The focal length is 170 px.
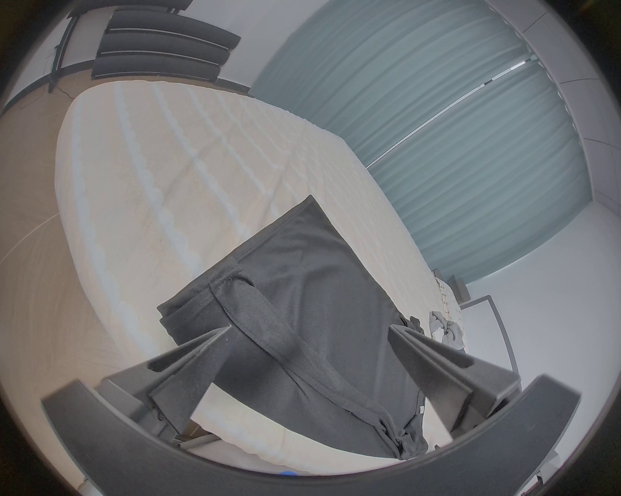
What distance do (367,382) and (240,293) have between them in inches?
9.57

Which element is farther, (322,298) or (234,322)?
(322,298)

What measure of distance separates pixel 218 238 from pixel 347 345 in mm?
227

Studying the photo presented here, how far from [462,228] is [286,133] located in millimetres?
1764

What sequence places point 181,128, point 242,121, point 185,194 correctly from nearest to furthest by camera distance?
point 185,194
point 181,128
point 242,121

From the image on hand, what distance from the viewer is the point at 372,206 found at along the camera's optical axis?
2.311ft

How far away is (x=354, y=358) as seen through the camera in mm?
222

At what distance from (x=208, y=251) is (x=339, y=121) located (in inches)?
67.16

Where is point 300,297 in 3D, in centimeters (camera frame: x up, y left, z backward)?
(-6.1, 1.1, -20.6)

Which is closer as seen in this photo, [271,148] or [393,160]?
[271,148]

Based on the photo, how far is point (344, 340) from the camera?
22.5cm

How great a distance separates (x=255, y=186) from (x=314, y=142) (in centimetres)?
48.7

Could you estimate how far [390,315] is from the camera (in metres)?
0.356

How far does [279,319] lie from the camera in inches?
6.76

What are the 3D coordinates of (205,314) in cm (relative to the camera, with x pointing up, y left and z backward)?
(-5.7, 8.9, -12.4)

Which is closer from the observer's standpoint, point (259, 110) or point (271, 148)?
point (271, 148)

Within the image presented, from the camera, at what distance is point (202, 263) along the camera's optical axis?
147 mm

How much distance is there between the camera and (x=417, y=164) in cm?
122.6

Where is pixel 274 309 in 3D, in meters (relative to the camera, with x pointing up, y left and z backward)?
(-0.066, 0.038, -0.174)

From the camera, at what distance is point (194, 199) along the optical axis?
166mm

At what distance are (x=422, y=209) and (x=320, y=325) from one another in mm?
1643

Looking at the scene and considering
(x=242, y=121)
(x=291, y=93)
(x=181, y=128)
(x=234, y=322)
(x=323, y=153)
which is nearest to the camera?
(x=234, y=322)

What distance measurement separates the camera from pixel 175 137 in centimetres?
17.3
